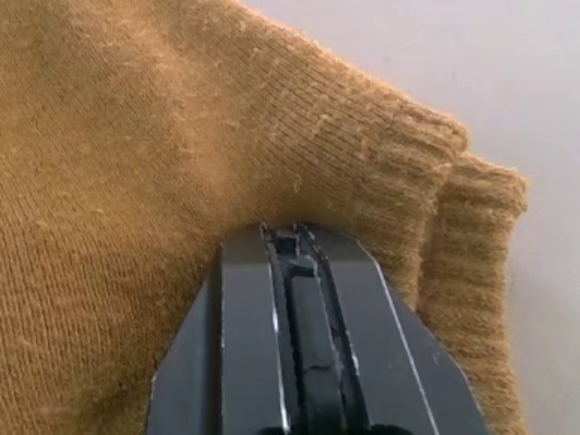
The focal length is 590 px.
the spot at pixel column 486, row 44 z-depth: 150 mm
camera range to the spot at pixel column 462, row 212: 97 mm
distance camera to the spot at pixel column 71, row 401: 78 mm
viewer distance to the spot at pixel column 98, row 257: 89 mm
